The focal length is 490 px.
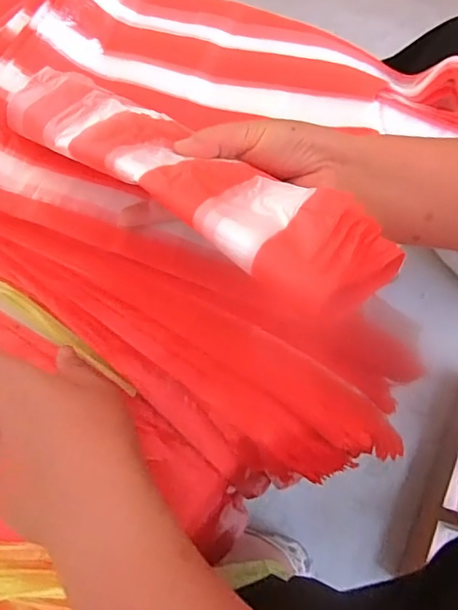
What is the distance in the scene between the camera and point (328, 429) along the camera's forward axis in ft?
1.12

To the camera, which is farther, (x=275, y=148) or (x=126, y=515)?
(x=275, y=148)

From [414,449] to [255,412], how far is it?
0.56m

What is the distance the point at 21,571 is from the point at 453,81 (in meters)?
0.51

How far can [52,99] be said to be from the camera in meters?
0.35

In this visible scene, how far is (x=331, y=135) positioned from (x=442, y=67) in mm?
194

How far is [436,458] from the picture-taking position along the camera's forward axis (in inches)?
31.72

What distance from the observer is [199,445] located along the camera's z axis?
370 millimetres

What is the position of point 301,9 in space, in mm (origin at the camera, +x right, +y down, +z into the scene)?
(191, -800, 1209)

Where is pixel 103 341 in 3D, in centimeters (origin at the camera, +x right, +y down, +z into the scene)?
(-10.1, 2.4, 38.5)

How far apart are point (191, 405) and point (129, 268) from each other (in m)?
0.11

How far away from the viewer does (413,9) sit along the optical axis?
1.19 m

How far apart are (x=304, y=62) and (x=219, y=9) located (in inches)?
4.52

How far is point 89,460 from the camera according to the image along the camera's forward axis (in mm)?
271

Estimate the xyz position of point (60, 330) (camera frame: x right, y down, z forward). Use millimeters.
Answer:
(-140, 17, 395)

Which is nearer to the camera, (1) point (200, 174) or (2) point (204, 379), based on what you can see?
(1) point (200, 174)

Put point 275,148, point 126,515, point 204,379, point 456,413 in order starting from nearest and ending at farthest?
point 126,515 → point 275,148 → point 204,379 → point 456,413

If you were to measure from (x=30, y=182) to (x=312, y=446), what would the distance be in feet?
0.94

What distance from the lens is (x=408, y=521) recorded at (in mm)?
761

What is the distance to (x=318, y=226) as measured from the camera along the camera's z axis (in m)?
0.23

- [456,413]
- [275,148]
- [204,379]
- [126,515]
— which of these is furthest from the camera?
[456,413]

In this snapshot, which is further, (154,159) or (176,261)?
(176,261)

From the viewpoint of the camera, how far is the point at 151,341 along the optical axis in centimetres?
35.2
